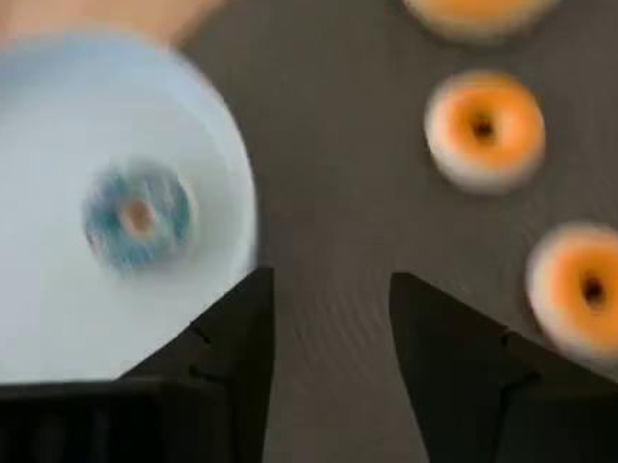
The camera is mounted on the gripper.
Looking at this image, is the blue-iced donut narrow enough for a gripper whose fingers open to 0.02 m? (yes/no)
no
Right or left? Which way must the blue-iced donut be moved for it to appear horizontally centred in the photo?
right
